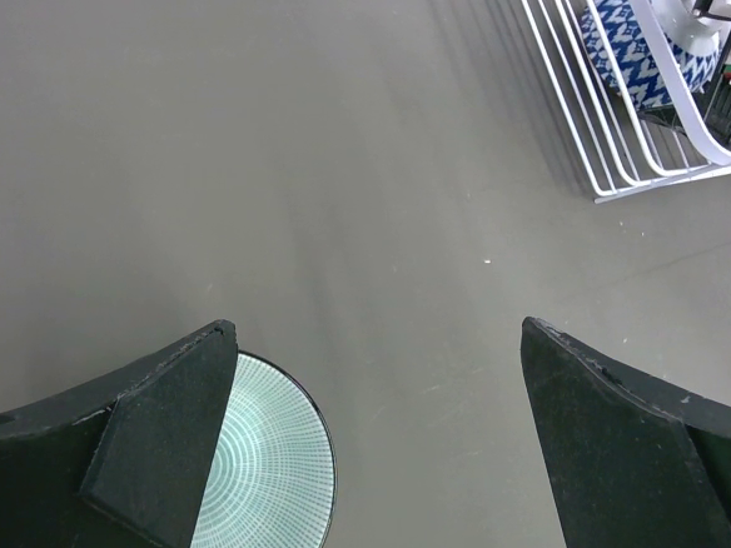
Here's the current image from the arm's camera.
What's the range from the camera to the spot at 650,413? about 7.7 cm
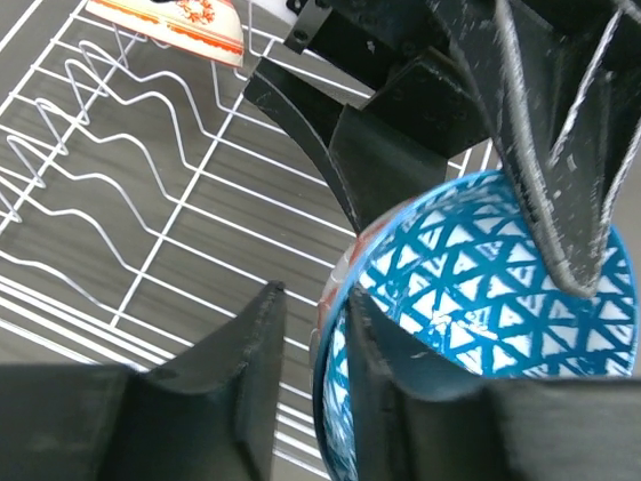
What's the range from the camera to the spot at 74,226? about 34.0 cm
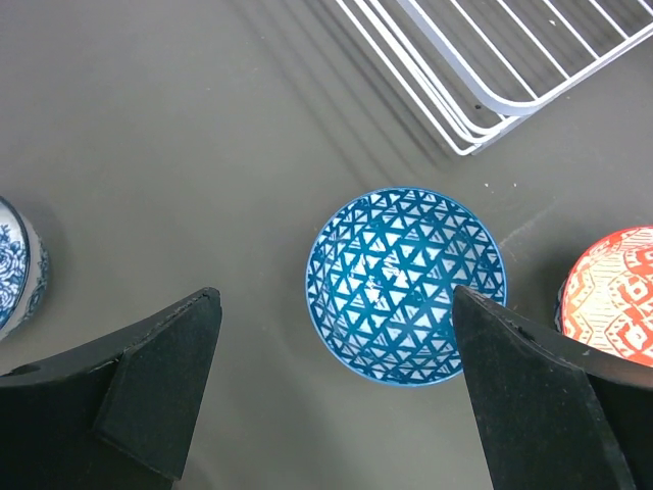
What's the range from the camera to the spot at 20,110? about 33.7 cm
